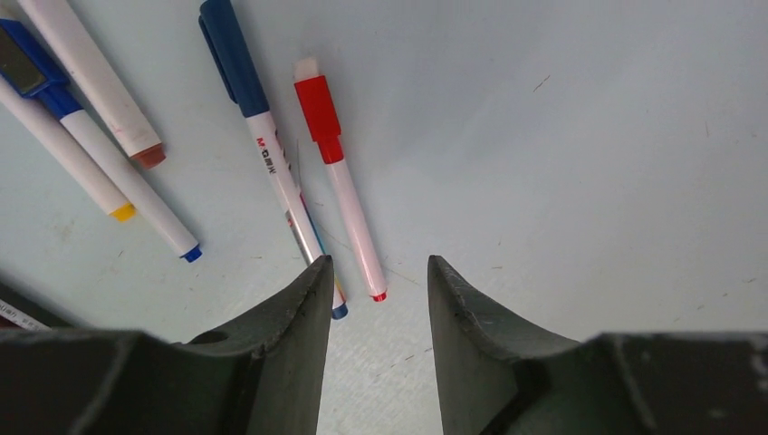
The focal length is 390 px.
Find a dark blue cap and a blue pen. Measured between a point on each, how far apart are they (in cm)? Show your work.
Dark blue cap: pixel (216, 20), depth ≈ 13.8 cm
Blue pen: pixel (35, 77), depth ≈ 13.5 cm
Difference across the image ≈ 6.6 cm
Depth difference = 13.8 − 13.5 = 0.3 cm
Total distance = √(difference across the image² + depth difference²) = √(6.6² + 0.3²) = 6.6 cm
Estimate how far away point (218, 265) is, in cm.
18.0
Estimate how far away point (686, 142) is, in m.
0.188
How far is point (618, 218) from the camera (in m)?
0.199
